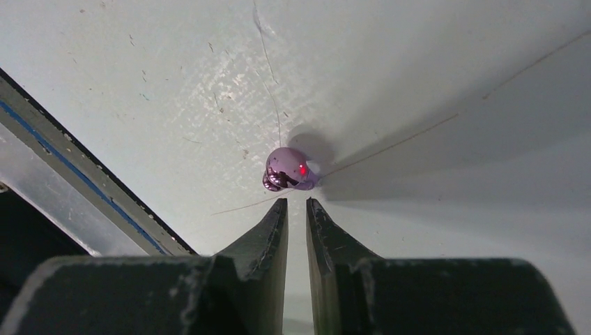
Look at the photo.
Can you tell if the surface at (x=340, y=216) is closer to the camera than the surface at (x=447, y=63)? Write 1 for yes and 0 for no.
0
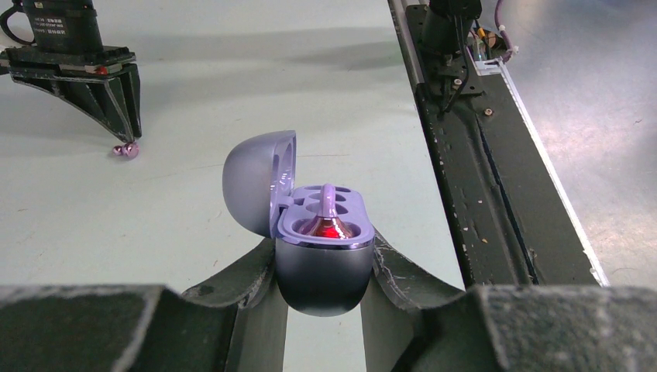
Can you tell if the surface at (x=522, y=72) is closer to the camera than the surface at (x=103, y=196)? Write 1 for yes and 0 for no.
0
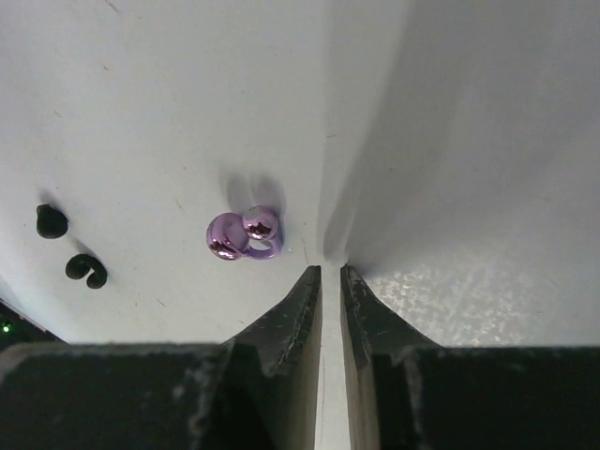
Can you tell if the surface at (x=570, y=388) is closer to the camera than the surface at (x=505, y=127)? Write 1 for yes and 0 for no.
1
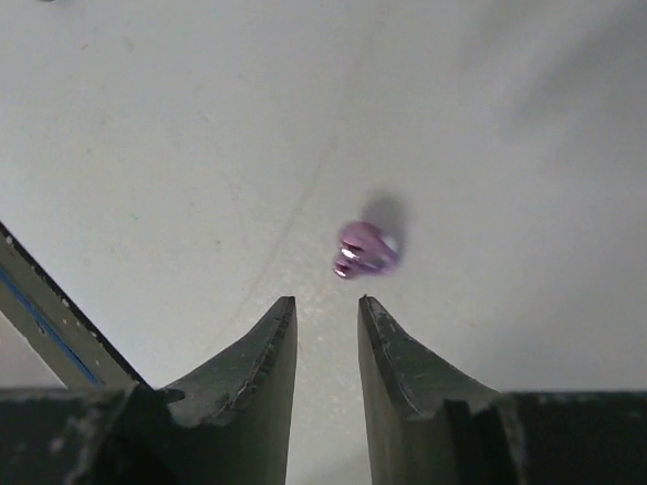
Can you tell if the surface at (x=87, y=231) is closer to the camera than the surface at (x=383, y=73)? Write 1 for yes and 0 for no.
0
